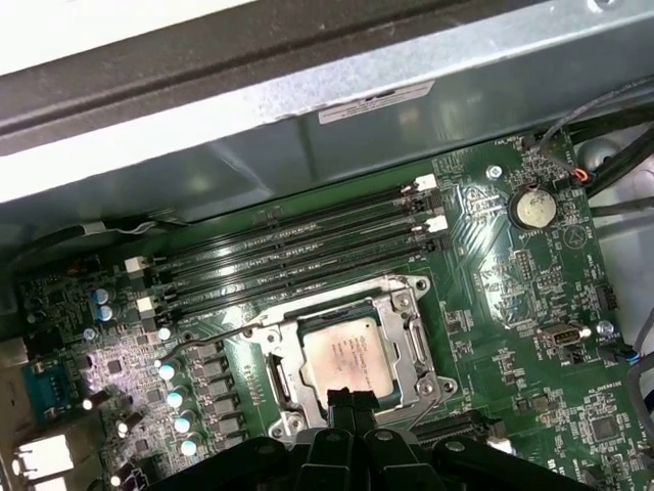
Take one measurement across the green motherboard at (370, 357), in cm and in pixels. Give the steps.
Real size ≈ 27.6 cm
Opposite edges: (101, 417), (614, 304)
Size in pixels = √((614 − 101)² + (417 − 304)²) = 525 px
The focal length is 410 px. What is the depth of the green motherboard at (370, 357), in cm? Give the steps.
Depth = focal length × real size / size in pixels = 410 × 27.6 / 525 = 21.6 cm
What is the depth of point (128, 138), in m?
0.064
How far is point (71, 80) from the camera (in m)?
0.062
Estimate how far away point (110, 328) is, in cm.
21.4
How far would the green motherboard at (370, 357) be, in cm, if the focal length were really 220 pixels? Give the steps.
Depth = focal length × real size / size in pixels = 220 × 27.6 / 525 = 11.6 cm
